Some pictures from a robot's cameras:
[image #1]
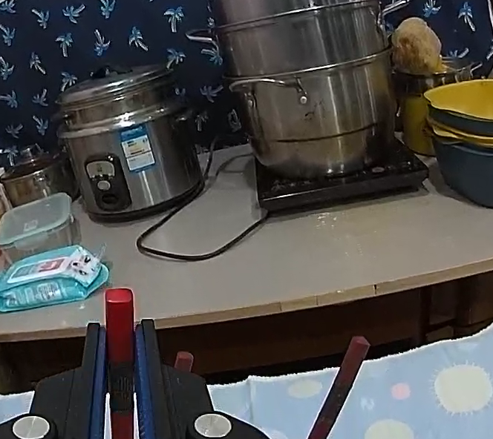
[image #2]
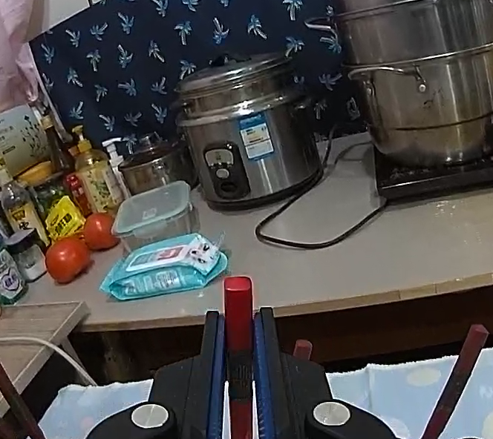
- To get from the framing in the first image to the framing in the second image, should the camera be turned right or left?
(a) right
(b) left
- b
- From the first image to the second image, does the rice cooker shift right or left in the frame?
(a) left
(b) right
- b
